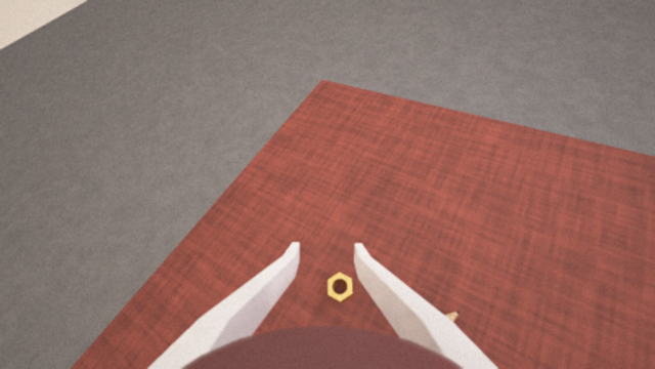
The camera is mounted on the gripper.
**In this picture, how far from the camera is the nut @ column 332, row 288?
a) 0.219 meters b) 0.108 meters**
a) 0.219 meters

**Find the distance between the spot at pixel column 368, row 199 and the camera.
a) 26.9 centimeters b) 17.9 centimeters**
a) 26.9 centimeters

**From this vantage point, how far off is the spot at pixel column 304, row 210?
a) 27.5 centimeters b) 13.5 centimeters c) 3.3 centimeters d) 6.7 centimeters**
a) 27.5 centimeters

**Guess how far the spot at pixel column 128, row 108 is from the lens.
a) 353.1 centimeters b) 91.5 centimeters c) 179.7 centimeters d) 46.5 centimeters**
c) 179.7 centimeters

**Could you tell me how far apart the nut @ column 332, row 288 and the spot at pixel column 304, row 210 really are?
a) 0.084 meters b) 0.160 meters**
a) 0.084 meters

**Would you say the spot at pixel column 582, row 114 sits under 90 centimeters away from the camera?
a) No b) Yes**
a) No

